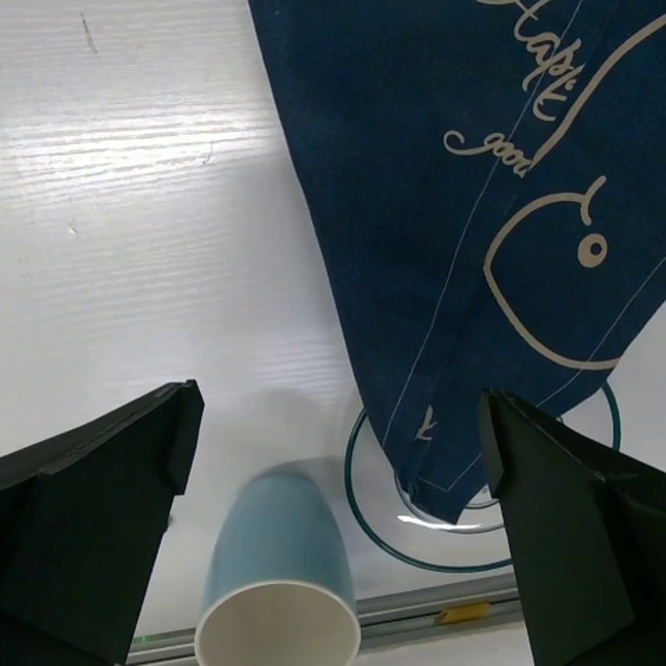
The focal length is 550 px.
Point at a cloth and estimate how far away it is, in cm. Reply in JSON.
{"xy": [519, 169], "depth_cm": 29.5}
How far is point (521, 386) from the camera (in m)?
0.330
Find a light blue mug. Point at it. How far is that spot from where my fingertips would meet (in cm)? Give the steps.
Where the fingertips would meet: pixel (335, 399), depth ~ 14.9 cm
Light blue mug: pixel (279, 595), depth ~ 30.1 cm
Ahead = object depth - fingertip depth = 30.1 - 14.9 = 15.2 cm
Right of the fingertips ~ -3.8 cm
Down from the fingertips ~ 12.7 cm
Distance = sqrt(ahead**2 + right**2 + down**2) = sqrt(15.2**2 + (-3.8)**2 + 12.7**2) = 20.2 cm
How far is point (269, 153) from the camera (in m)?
0.280
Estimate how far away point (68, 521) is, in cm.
9.0
